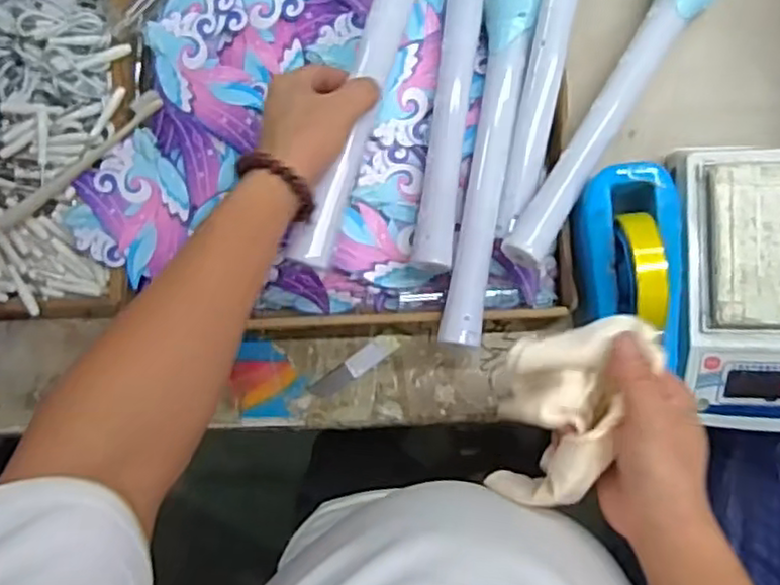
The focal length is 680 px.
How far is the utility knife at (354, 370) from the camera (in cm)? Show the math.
Opposite edges: (317, 396), (395, 336)
Physical size across the view ≈ 9.1 cm
Size in pixels = √((395 − 317)² + (396 − 336)²) = 98 px
Distance = focal length × physical size / size in pixels = 680 × 9.1 / 98 = 63.1 cm
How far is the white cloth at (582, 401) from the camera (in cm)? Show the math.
Opposite edges: (619, 314), (515, 503)
Physical size across the view ≈ 13.9 cm
Size in pixels = √((619 − 515)² + (503 − 314)²) = 216 px
Distance = focal length × physical size / size in pixels = 680 × 13.9 / 216 = 43.8 cm
